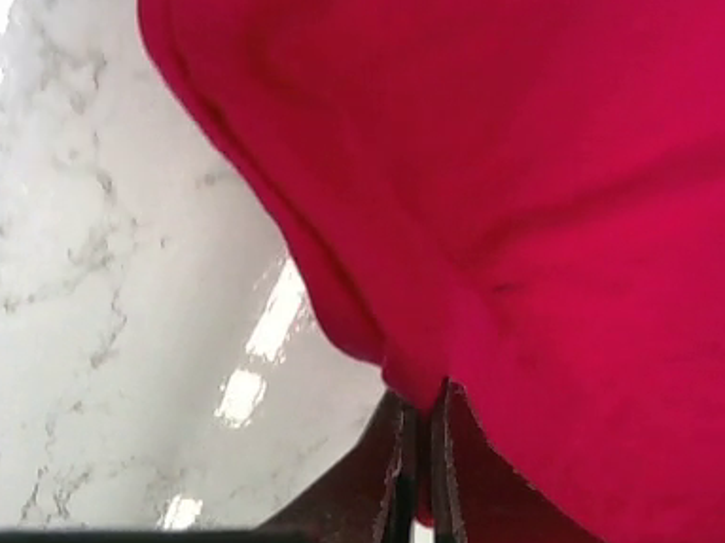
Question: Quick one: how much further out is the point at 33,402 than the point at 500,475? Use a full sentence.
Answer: The depth of the point at 33,402 exceeds that of the point at 500,475 by 158 mm.

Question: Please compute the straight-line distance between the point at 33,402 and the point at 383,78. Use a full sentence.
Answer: Taking depth into account, the point at 33,402 and the point at 383,78 are 155 mm apart.

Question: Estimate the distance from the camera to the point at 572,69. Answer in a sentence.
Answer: The distance from the camera to the point at 572,69 comes out to 246 mm.

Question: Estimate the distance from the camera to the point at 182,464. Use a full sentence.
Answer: The point at 182,464 lies at roughly 275 mm from the camera.

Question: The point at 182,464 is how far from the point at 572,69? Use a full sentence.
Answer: The point at 572,69 and the point at 182,464 are 196 mm apart.

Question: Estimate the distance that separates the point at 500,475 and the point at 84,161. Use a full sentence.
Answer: The vector from the point at 500,475 to the point at 84,161 has a length of 173 mm.

